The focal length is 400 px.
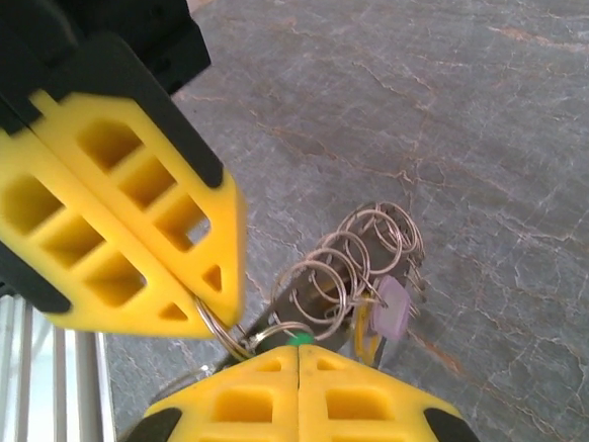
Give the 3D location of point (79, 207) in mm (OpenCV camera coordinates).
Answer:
(-45, -3, 83)

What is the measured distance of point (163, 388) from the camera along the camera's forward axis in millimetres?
245

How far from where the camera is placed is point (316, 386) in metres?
0.071

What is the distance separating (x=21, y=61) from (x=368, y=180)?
0.231 meters

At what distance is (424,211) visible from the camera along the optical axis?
0.828ft

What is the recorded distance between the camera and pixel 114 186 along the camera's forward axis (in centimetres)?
8.5

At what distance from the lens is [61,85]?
0.264 feet

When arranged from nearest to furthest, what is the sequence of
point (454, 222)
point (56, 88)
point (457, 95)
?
1. point (56, 88)
2. point (454, 222)
3. point (457, 95)

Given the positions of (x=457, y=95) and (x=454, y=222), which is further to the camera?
(x=457, y=95)

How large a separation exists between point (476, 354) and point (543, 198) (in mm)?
103

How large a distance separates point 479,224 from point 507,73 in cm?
13.8

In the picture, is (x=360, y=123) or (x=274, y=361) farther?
(x=360, y=123)

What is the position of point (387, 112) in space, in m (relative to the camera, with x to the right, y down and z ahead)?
(0.074, -0.087, 0.314)

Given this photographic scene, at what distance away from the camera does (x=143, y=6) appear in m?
0.110

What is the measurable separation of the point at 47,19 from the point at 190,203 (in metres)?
0.047

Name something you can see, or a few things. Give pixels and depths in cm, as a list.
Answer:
- pale tag (391, 304): 12.9 cm

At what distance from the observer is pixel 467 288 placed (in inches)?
8.54

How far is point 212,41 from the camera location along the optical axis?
1.601 feet
